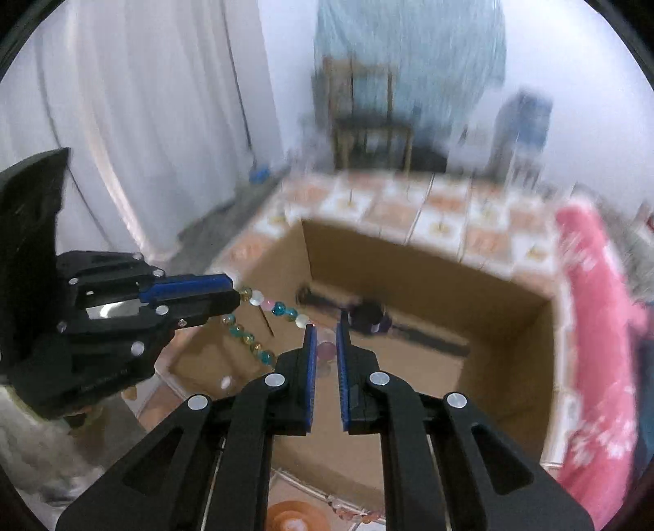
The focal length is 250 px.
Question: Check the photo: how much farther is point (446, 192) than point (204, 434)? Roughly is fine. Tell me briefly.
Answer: Approximately 439 mm.

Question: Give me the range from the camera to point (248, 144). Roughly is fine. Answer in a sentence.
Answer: I'd say 1519 mm.

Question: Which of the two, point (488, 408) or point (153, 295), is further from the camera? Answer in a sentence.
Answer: Point (488, 408) sits farther back.

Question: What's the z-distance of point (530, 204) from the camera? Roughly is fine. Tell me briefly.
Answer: Around 417 mm.

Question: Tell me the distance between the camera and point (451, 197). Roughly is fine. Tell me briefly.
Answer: About 486 mm from the camera.

